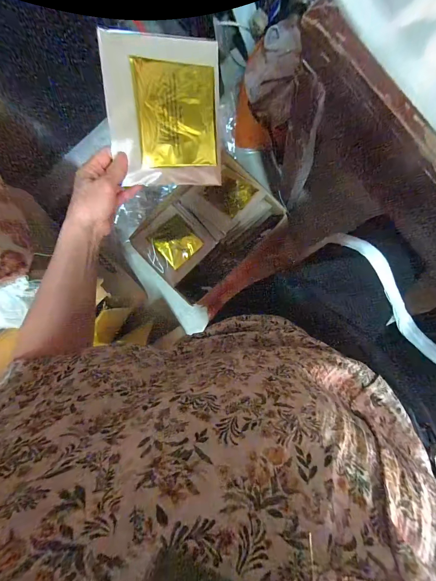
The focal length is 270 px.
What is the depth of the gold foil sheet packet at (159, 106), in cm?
39.7
